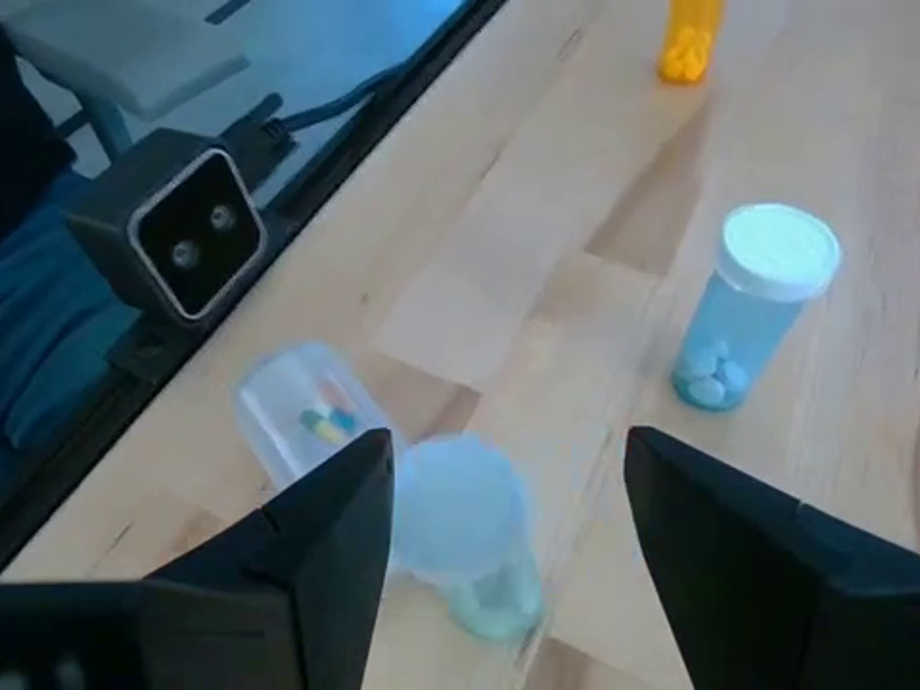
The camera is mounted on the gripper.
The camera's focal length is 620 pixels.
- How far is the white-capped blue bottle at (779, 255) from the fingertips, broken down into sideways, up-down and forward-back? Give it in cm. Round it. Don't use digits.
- Six centimetres to the right, then two centimetres up, then five centimetres forward.
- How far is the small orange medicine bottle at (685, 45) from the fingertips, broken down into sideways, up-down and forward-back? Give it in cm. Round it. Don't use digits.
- Nine centimetres to the right, then eight centimetres up, then twenty-one centimetres forward.
